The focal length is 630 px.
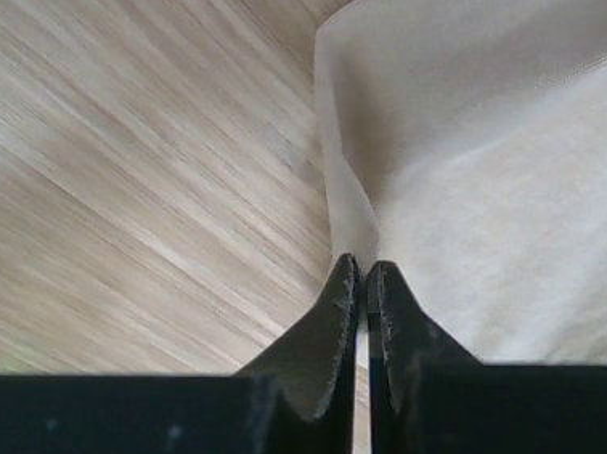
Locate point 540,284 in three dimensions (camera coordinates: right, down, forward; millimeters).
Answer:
(78, 19, 201)

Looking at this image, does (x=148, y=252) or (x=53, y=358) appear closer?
(x=148, y=252)

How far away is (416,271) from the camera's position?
0.195 m

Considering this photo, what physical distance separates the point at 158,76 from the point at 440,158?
2.89 inches

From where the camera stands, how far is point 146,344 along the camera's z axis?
22.3cm

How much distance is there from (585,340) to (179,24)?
174 millimetres

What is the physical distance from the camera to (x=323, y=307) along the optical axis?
0.113 meters

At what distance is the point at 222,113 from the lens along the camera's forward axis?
0.164m

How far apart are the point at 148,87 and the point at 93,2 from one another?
23 millimetres

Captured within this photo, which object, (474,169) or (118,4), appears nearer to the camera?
(118,4)

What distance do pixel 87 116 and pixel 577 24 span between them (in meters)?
0.121

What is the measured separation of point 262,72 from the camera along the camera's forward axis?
6.17 inches

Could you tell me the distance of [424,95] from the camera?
14.9 centimetres

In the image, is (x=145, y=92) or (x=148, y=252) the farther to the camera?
(x=148, y=252)

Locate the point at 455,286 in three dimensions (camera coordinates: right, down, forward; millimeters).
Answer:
(49, 19, 200)

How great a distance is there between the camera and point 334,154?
6.37 inches

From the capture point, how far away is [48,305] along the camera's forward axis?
8.21 inches

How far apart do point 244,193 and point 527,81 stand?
3.27 inches

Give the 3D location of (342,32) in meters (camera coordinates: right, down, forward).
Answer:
(0.009, -0.046, 0.146)

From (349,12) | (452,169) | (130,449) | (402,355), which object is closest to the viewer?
(130,449)

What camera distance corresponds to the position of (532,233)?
0.186 metres

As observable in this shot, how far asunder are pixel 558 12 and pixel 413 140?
0.046 m

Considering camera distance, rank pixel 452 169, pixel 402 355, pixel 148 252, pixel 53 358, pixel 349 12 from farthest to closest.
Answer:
pixel 53 358, pixel 148 252, pixel 452 169, pixel 349 12, pixel 402 355
